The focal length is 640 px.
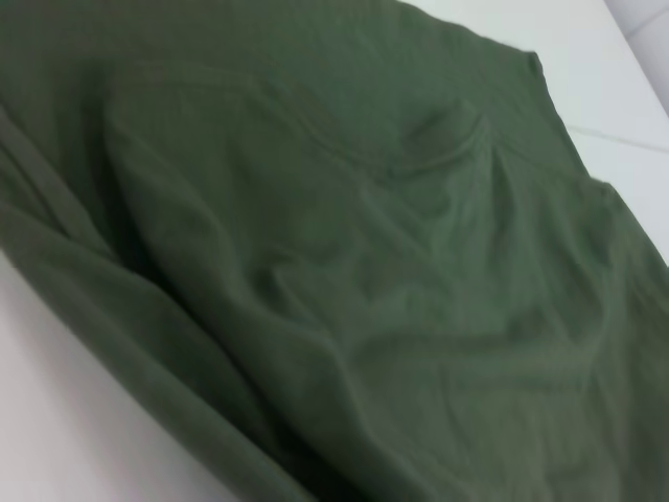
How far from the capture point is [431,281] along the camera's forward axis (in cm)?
35.5

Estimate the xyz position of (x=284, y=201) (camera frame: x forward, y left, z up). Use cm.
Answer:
(31.5, 2.1, 2.7)

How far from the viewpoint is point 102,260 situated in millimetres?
238

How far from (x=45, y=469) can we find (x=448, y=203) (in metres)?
0.279

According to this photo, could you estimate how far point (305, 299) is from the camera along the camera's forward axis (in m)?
0.293

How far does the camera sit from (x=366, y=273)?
32.5 cm

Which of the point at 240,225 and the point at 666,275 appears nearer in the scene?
the point at 240,225

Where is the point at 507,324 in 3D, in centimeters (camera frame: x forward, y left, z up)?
(37.7, -10.6, -4.1)

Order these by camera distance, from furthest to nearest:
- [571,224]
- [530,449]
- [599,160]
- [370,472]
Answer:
[599,160] > [571,224] > [530,449] > [370,472]

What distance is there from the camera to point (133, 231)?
0.841ft

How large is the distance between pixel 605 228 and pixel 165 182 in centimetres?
37.1

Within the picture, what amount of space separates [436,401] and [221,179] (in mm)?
149

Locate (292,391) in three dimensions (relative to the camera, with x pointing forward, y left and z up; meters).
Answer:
(0.259, 0.014, -0.056)

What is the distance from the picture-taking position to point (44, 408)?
0.679ft

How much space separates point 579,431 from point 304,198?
0.211m

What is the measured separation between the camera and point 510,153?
18.65 inches

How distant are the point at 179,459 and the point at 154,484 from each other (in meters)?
0.012

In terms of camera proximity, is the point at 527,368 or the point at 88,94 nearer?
the point at 88,94

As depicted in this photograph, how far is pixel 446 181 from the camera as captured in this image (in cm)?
41.3

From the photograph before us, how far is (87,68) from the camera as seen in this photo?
0.282 m

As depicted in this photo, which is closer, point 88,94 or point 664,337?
point 88,94

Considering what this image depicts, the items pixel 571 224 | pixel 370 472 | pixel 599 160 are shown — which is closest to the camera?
pixel 370 472
